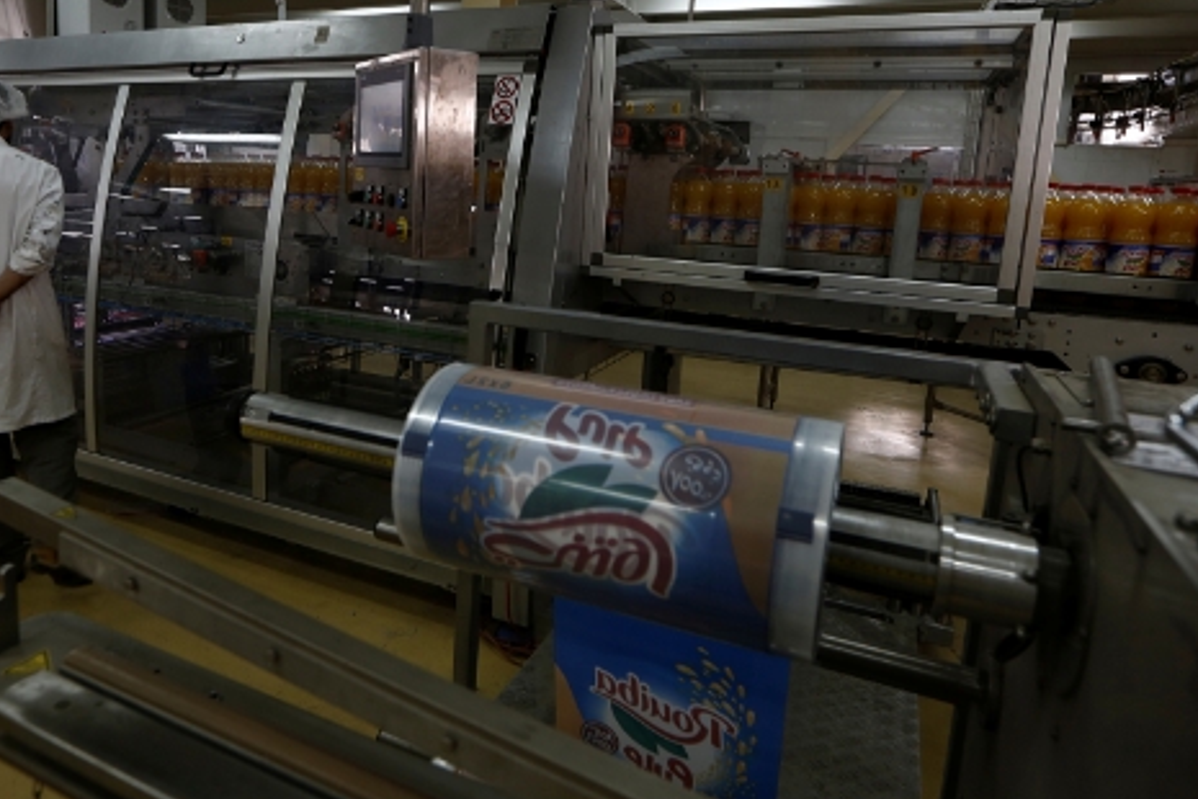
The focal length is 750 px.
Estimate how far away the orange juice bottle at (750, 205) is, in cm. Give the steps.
Endpoints: (751, 174), (747, 245)
Physical size ≈ 23.6 cm
Apparent size = √((751 - 747)² + (245 - 174)²) = 71 px
Depth = focal length · physical size / apparent size = 750 · 23.6 / 71 = 249.3 cm
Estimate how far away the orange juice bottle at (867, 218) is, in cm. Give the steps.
Endpoints: (874, 180), (866, 256)
Physical size ≈ 23.8 cm
Apparent size = √((874 - 866)² + (256 - 180)²) = 76 px
Depth = focal length · physical size / apparent size = 750 · 23.8 / 76 = 234.9 cm
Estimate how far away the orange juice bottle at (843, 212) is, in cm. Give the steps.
Endpoints: (844, 179), (835, 252)
Physical size ≈ 23.1 cm
Apparent size = √((844 - 835)² + (252 - 179)²) = 74 px
Depth = focal length · physical size / apparent size = 750 · 23.1 / 74 = 234.1 cm
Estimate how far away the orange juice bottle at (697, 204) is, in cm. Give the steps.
Endpoints: (699, 174), (695, 243)
Physical size ≈ 23.6 cm
Apparent size = √((699 - 695)² + (243 - 174)²) = 69 px
Depth = focal length · physical size / apparent size = 750 · 23.6 / 69 = 256.5 cm
